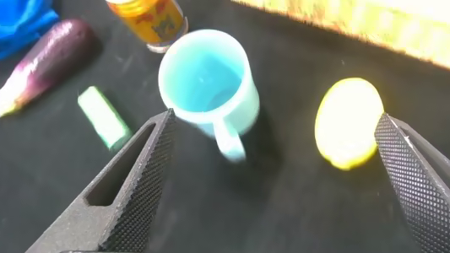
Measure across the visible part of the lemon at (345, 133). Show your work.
Physical size ≈ 8.6 cm
Edges: (339, 168), (357, 77)
Apparent size = √((357 − 339)² + (168 − 77)²) = 93 px
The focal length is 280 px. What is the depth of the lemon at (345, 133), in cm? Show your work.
Depth = focal length × physical size ÷ apparent size = 280 × 8.6 ÷ 93 = 25.9 cm
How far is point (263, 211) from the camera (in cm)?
28.0
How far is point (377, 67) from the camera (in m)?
0.30
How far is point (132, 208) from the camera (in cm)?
8.2
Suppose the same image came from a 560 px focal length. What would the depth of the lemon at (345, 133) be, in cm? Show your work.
Depth = focal length × physical size ÷ apparent size = 560 × 8.6 ÷ 93 = 51.8 cm
